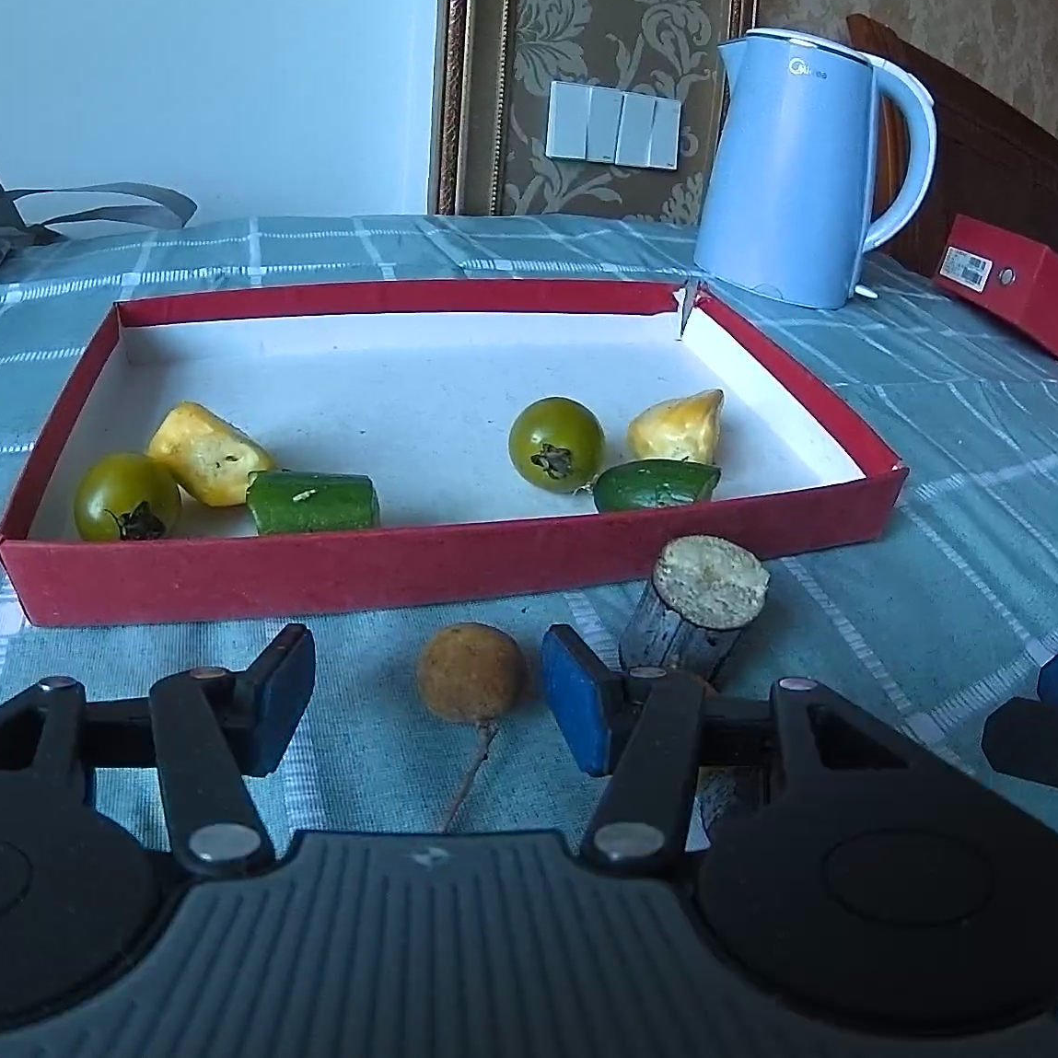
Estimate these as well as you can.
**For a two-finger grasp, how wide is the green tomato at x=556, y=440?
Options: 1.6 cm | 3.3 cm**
3.3 cm

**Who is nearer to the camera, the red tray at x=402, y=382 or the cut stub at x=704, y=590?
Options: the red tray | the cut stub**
the cut stub

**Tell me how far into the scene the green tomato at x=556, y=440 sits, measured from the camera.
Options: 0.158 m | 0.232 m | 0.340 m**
0.232 m

